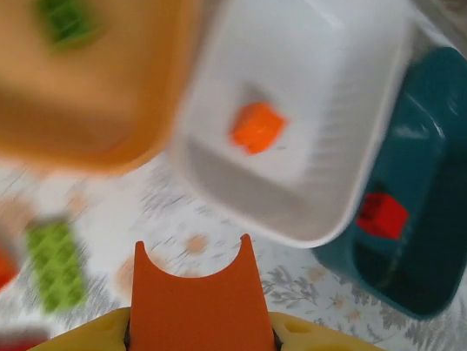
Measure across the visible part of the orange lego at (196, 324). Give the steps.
Actual size ≈ 3.1 cm
Edge pixels: (130, 324), (270, 324)
Size in the image = 270 - 130 = 140 px
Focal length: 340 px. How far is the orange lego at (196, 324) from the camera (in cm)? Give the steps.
Depth = focal length * actual size / size in the image = 340 * 3.1 / 140 = 7.5 cm
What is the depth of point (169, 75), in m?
0.217
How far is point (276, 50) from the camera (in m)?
0.312
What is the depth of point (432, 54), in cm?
30.4
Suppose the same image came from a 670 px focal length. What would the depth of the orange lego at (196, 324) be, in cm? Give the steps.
Depth = focal length * actual size / size in the image = 670 * 3.1 / 140 = 14.8 cm
